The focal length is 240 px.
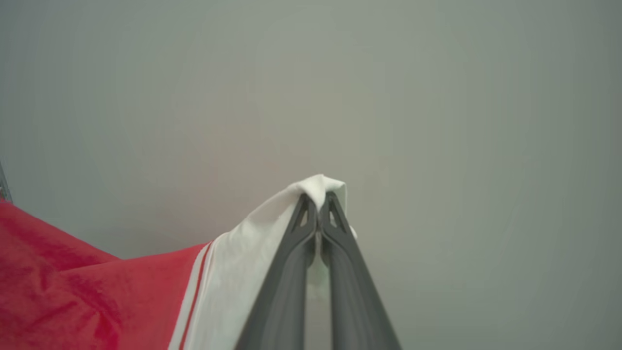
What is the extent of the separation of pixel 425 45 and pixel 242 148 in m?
0.255

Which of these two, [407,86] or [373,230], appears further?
[373,230]

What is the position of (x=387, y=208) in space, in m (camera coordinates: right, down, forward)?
(0.100, 0.044, 0.307)

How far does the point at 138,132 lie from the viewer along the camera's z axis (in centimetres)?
34.1

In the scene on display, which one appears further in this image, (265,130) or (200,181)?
(200,181)

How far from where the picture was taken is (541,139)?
25.7cm

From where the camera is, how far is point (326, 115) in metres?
0.293

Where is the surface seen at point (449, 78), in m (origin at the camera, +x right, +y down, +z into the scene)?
(0.157, -0.109, 0.264)

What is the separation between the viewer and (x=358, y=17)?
0.883 ft

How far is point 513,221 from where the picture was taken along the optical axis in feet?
0.920

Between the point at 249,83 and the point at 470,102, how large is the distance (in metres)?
0.263

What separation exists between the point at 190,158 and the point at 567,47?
1.537 ft

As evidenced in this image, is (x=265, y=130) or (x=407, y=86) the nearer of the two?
(x=407, y=86)

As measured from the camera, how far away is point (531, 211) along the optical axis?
27.4 cm

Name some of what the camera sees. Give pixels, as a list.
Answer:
- garment (233, 271)

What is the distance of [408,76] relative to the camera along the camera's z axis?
0.271m

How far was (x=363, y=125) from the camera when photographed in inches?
11.36

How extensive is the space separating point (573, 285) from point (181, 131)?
55.5 cm
